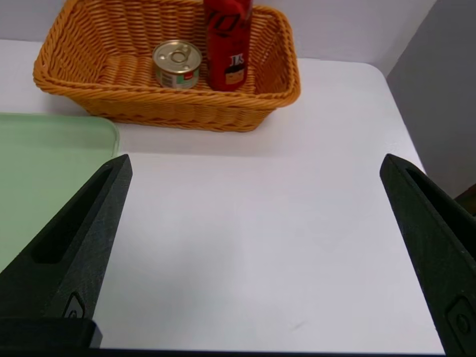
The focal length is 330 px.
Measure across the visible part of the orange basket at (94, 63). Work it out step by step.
Actual size ≈ 29.9 cm
Edge pixels: (40, 50), (298, 74)
Apparent size = √((298 − 40)² + (74 − 50)²) = 259 px
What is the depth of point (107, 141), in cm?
40.9
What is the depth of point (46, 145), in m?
0.398
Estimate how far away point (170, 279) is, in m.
0.324
